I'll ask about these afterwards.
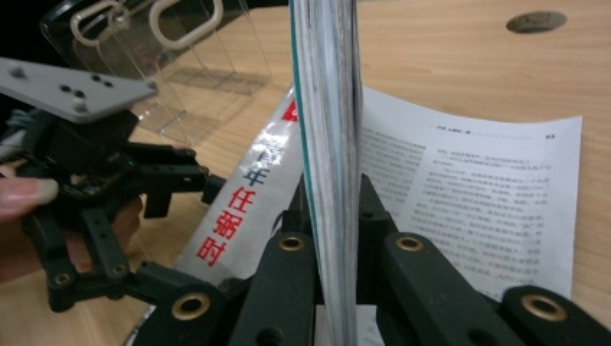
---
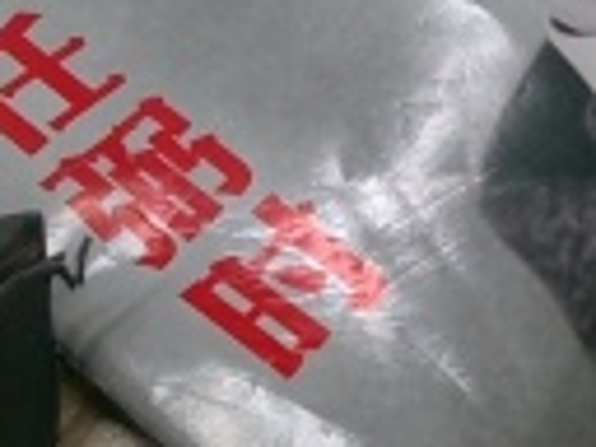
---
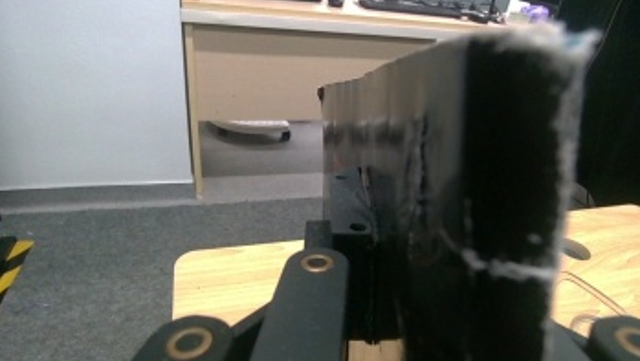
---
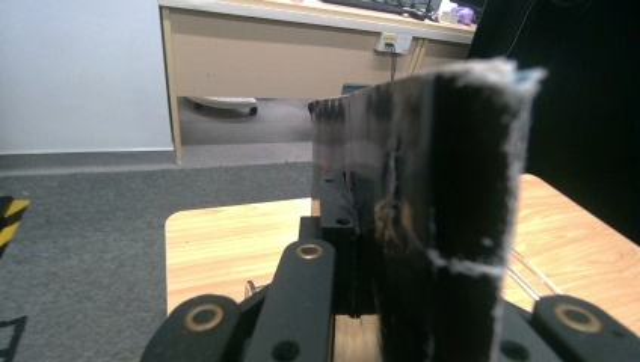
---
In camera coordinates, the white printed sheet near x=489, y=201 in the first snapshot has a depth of 19.2 cm.
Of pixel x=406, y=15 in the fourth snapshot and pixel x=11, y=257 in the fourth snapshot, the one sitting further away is pixel x=406, y=15 in the fourth snapshot.
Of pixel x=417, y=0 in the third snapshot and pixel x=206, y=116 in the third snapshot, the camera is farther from pixel x=417, y=0 in the third snapshot.
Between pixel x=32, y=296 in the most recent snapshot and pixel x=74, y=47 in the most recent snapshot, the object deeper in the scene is pixel x=74, y=47 in the most recent snapshot.
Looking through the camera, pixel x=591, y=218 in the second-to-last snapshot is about 65.3 cm away.
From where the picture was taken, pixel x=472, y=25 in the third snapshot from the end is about 12.4 cm away.
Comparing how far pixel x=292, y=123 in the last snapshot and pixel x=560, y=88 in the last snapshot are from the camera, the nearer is pixel x=560, y=88 in the last snapshot.
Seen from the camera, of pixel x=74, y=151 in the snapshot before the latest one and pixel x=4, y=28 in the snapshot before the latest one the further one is pixel x=74, y=151 in the snapshot before the latest one.
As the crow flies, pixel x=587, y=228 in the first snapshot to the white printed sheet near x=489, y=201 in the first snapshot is 4.7 cm.
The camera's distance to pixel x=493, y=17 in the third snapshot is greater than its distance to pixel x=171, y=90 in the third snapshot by 31.6 cm.
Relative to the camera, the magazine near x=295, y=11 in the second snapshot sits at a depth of 12.4 cm.
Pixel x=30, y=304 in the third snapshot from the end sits 8.2 cm from the camera.
